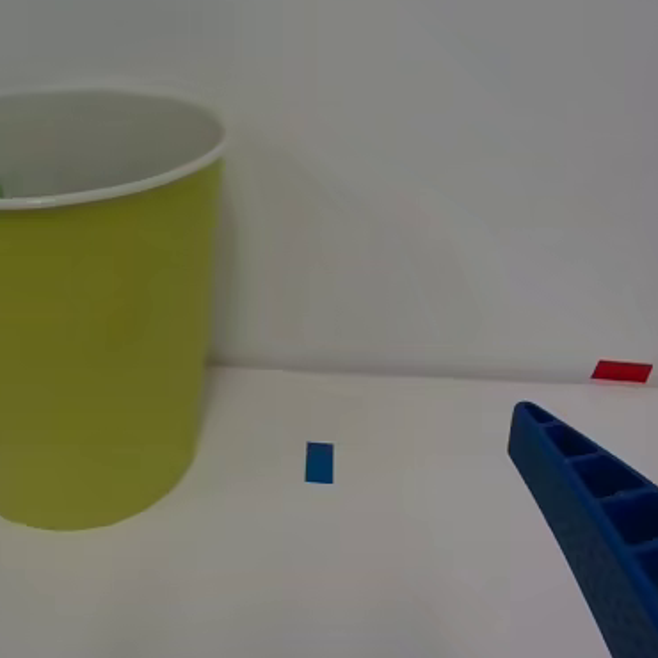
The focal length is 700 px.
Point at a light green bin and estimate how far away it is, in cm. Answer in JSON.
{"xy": [61, 354], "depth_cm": 35.5}
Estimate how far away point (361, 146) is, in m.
0.492
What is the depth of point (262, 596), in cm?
38.7
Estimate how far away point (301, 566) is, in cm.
40.5
